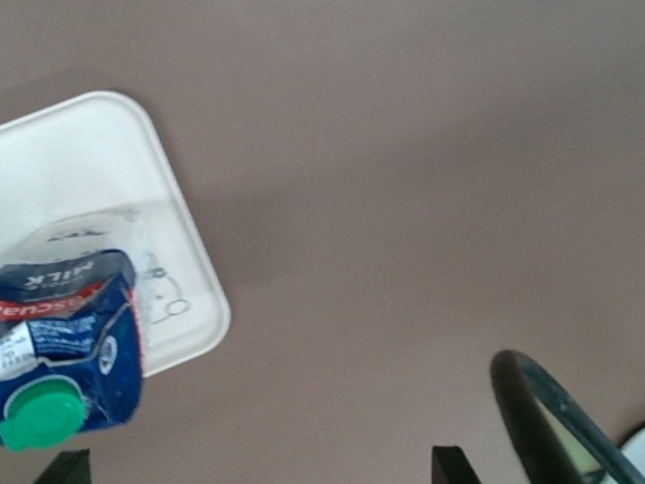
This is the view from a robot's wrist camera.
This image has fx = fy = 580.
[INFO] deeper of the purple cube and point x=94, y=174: no purple cube visible
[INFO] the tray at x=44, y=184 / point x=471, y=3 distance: 35.3cm
